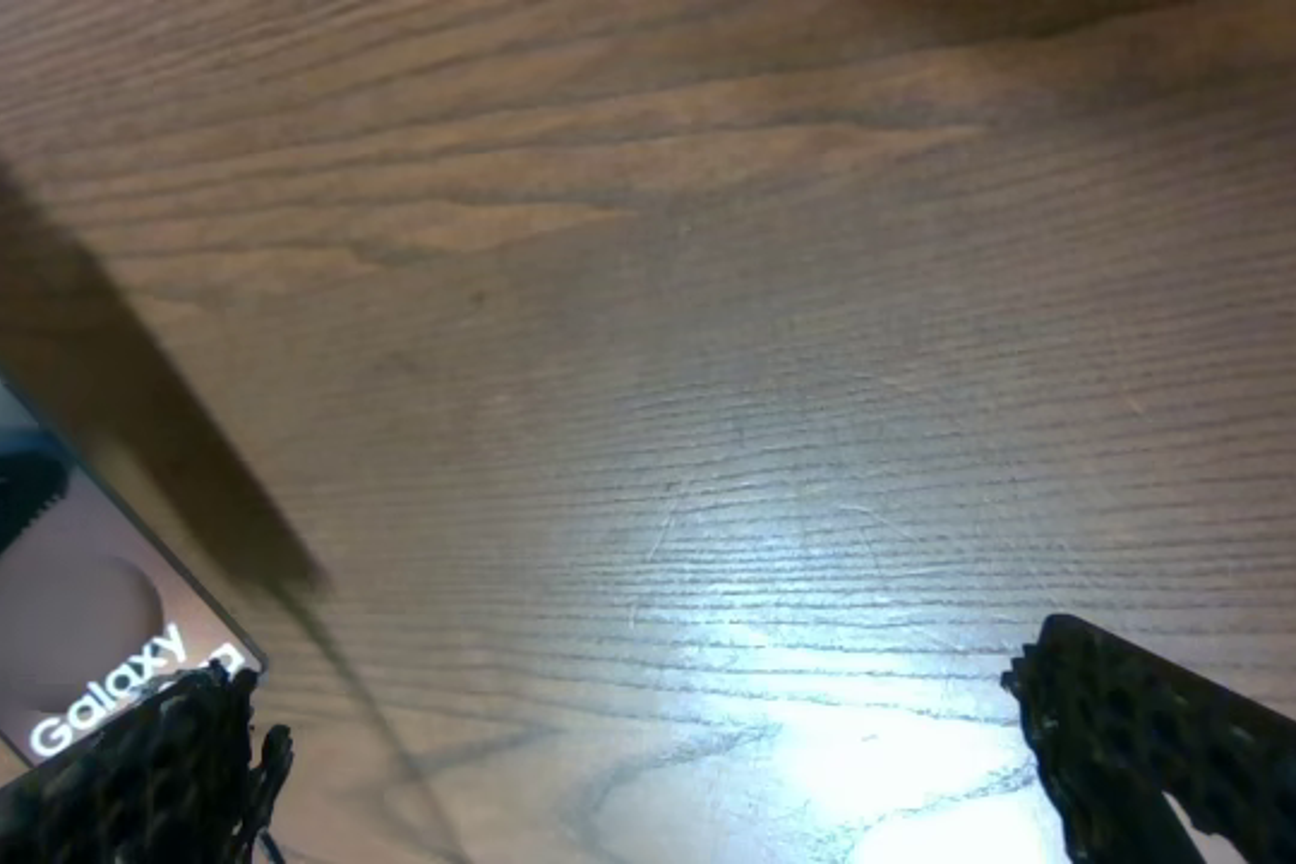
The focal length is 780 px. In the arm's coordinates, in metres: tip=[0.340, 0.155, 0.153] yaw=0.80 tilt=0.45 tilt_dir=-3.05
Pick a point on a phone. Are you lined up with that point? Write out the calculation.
Phone: pixel (8, 567)
Going straight down, the gripper lands at: (788, 473)
Offset right in the picture ≈ -0.252 m
Offset up in the picture ≈ -0.039 m
Picture right, in the arm's axes = (cos(yaw), sin(yaw)) = (cos(0.80), sin(0.80)) = (0.697, 0.717)
Picture up, in the arm's axes = (-sin(yaw), cos(yaw)) = (-0.717, 0.697)
Move = offset right * picture right + offset up * picture up = -0.252 * (0.697, 0.717) + (-0.039) * (-0.717, 0.697) = (-0.148, -0.208) m
Target = tip + move = (0.340, 0.155) + (-0.148, -0.208) = (0.192, -0.053) m
Distance to move = sqrt((-0.148)^2 + (-0.208)^2) = 0.255 m
Lined up (within 0.02 m)? 0.255 >= 0.02, so no
